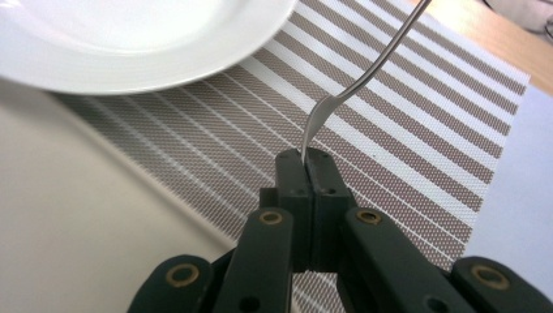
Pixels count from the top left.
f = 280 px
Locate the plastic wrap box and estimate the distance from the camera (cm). Plastic wrap box not visible
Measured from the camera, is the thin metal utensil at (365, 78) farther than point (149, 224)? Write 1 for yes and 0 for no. 1
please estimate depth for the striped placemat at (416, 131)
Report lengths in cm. 18.8 centimeters
